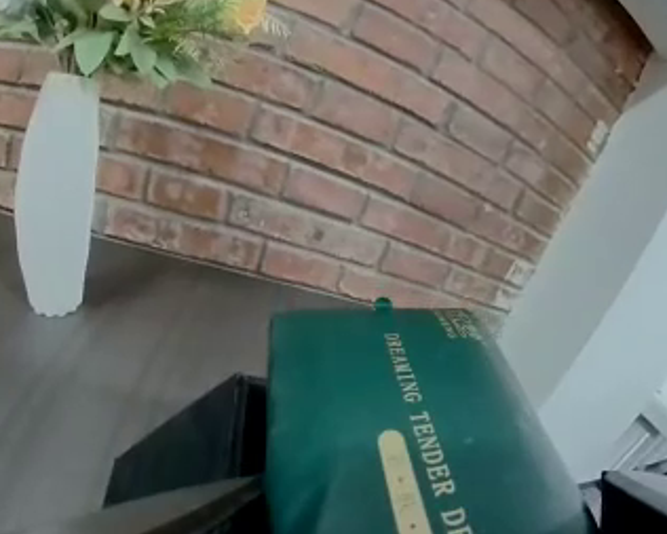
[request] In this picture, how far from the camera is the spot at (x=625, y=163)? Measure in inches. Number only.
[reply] 15.5
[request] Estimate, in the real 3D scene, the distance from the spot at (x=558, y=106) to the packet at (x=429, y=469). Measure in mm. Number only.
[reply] 588
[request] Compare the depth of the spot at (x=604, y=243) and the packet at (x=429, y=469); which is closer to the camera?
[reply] packet at (x=429, y=469)
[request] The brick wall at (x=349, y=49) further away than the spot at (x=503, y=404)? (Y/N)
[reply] Y.
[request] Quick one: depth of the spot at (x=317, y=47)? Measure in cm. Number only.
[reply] 39.6
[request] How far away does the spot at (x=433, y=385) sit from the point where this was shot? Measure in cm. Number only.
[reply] 9.2
